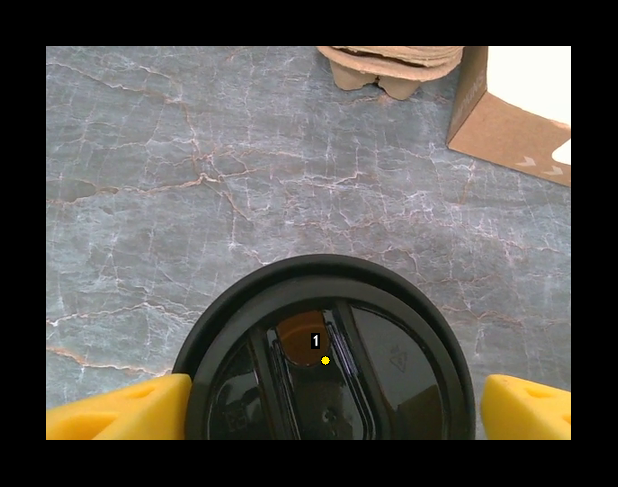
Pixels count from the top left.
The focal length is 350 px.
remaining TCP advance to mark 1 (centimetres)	1.6
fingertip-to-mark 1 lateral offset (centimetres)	0.4 left
